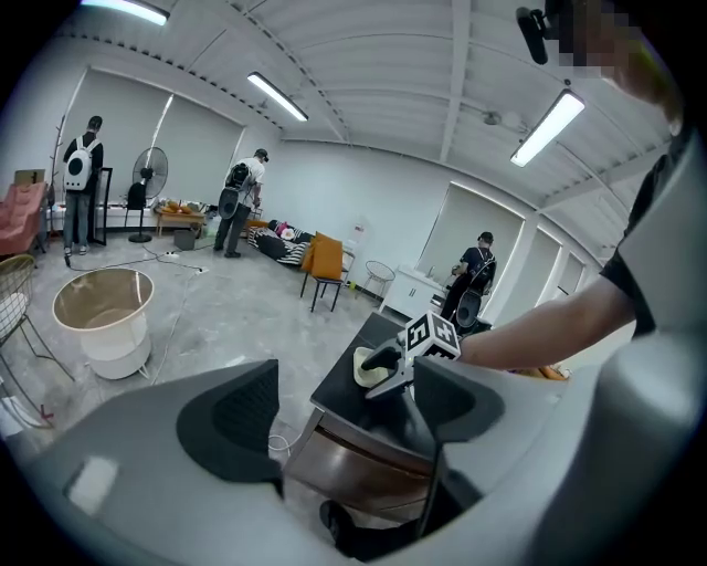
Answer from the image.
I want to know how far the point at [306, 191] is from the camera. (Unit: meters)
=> about 3.52 m
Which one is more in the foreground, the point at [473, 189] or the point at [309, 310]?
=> the point at [309, 310]
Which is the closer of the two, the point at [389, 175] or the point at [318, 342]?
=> the point at [318, 342]
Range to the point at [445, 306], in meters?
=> about 2.22 m
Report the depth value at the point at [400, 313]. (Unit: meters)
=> about 2.90 m
